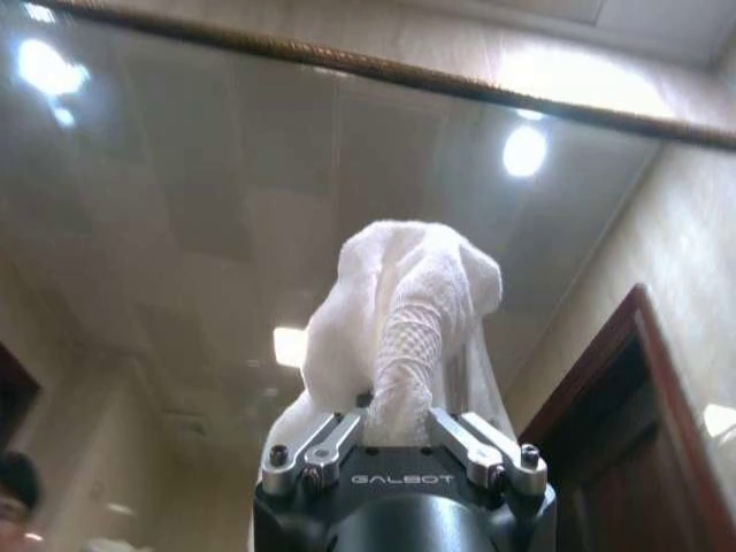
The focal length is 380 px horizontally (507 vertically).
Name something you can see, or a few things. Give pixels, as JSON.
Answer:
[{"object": "towel", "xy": [397, 328]}]

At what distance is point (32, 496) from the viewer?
1.12 m
